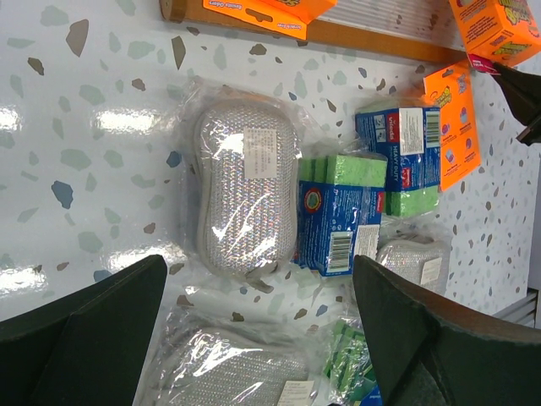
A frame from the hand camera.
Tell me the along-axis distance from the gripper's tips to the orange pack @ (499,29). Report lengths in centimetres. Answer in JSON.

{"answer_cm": 29.7}

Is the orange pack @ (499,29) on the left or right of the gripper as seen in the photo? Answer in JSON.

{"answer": "right"}

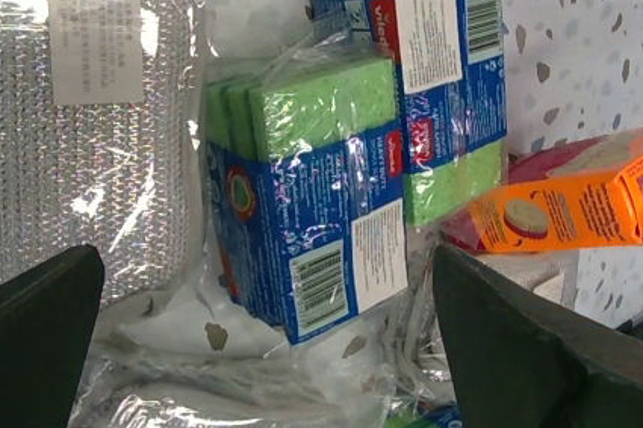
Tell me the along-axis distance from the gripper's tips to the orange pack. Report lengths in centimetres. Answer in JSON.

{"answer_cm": 10.0}

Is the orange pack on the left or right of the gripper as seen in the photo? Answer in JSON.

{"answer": "right"}

